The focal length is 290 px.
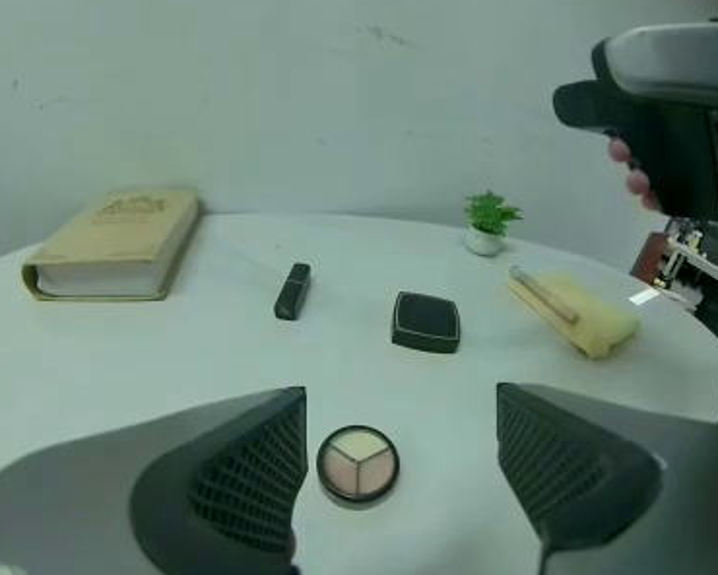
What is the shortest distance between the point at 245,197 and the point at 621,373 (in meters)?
0.586

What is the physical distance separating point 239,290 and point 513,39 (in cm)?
65.9

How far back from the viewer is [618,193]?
789mm

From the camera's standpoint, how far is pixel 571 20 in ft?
1.281

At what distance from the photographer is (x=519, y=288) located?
37.3cm

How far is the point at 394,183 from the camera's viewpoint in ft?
1.730

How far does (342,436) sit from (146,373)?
0.162m

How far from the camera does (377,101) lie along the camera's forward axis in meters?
0.430

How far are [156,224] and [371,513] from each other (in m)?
0.352

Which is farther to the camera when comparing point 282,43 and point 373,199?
point 373,199

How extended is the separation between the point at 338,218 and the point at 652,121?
46.1cm

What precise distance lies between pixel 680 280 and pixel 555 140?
4.180 metres

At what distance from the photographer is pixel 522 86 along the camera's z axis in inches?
18.60

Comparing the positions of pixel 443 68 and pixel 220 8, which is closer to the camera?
pixel 220 8

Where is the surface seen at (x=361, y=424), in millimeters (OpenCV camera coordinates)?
(0, 99, 206)

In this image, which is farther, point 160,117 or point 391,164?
point 391,164

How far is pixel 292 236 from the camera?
1.429 feet

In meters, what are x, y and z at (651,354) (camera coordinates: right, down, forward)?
(0.384, 0.105, 0.277)

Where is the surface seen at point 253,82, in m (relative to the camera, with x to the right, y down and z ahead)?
(-0.166, -0.294, 0.365)

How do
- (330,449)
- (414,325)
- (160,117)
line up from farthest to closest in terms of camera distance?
(160,117) > (414,325) > (330,449)

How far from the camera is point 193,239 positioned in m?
0.388

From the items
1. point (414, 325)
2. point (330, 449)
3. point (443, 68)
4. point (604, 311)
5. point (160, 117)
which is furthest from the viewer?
point (443, 68)

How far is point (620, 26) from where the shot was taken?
409 millimetres
